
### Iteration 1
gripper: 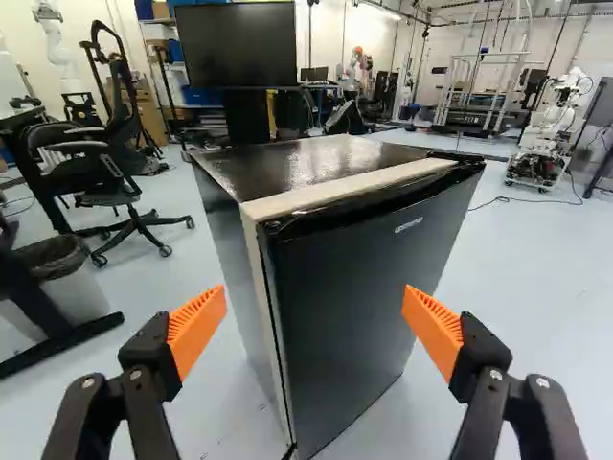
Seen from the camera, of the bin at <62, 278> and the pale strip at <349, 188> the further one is the bin.
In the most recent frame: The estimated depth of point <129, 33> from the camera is 3.3 m.
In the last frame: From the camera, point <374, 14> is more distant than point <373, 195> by 5.9 m.

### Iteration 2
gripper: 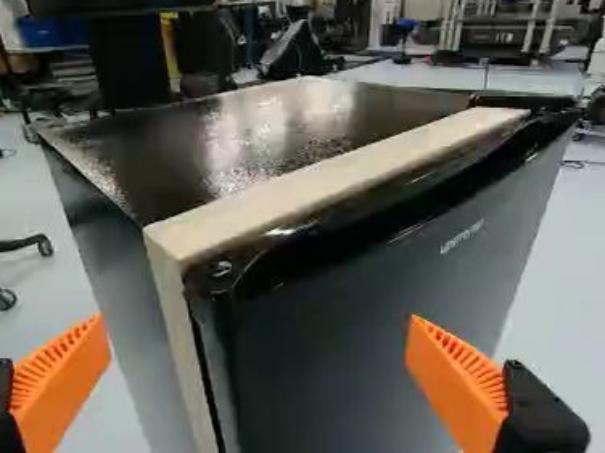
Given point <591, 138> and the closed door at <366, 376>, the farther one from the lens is point <591, 138>.
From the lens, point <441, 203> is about 0.3 m away.
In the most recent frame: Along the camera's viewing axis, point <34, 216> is 2.0 m out.
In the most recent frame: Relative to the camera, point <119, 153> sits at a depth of 0.4 m.
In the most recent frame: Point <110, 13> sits 2.9 m from the camera.
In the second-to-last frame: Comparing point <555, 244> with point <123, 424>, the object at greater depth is point <555, 244>.
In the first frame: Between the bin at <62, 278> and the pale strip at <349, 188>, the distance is 1.2 m.
